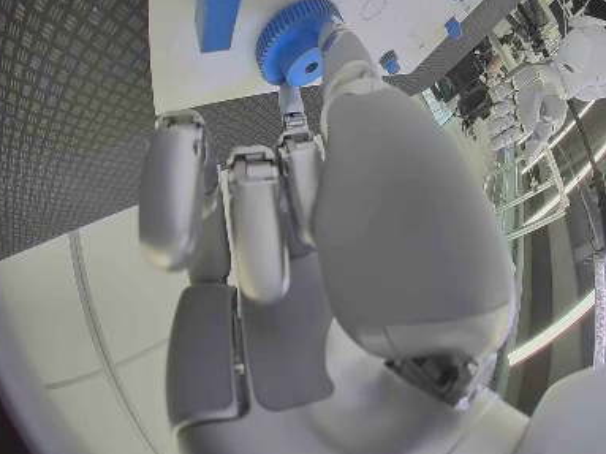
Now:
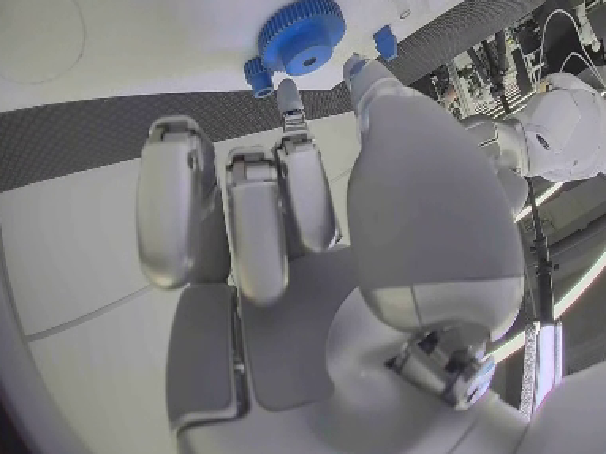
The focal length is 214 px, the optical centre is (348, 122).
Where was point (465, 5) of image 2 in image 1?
out of view
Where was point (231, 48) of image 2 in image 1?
[381, 48]
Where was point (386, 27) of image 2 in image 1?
[453, 18]
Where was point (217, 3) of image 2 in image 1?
[388, 23]
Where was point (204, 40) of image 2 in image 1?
[373, 44]
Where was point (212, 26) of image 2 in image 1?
[380, 35]
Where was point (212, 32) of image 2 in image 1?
[379, 39]
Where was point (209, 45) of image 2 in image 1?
[374, 47]
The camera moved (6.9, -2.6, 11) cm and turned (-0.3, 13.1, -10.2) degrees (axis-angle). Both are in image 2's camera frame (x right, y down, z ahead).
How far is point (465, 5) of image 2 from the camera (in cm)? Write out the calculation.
Match in image 1: out of view, so can't triangulate
Depth: about 24.3 cm
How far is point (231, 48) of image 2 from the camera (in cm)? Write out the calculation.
Match in image 1: (381, 48)
Lens distortion: too large to triangulate
Depth: about 12.2 cm
